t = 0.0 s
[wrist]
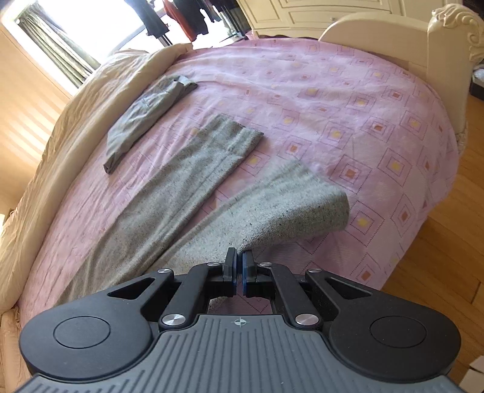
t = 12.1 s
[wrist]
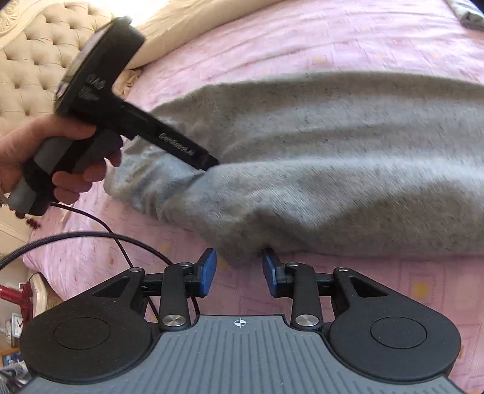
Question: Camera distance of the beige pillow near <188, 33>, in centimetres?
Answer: 57.9 centimeters.

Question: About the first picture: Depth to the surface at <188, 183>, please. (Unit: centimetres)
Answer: 34.4 centimeters.

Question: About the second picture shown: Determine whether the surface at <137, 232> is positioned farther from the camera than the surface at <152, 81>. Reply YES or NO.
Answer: NO.

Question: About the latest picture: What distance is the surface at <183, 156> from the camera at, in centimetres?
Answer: 20.1 centimeters.

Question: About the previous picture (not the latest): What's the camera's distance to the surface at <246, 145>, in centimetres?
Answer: 32.1 centimeters.

